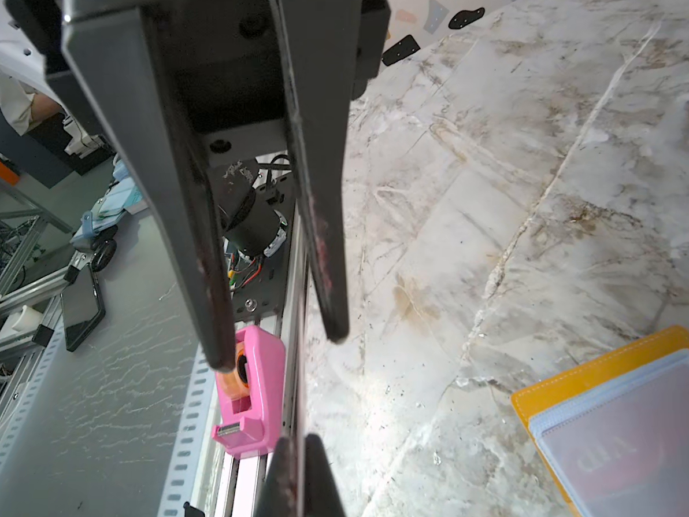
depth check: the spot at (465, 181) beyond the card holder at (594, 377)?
yep
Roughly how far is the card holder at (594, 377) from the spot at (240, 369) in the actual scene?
25.6cm
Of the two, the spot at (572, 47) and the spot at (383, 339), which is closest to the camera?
the spot at (383, 339)
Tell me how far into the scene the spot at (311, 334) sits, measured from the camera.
37.7cm
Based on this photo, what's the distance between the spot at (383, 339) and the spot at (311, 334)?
7.4cm
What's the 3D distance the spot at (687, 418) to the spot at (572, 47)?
33.6cm
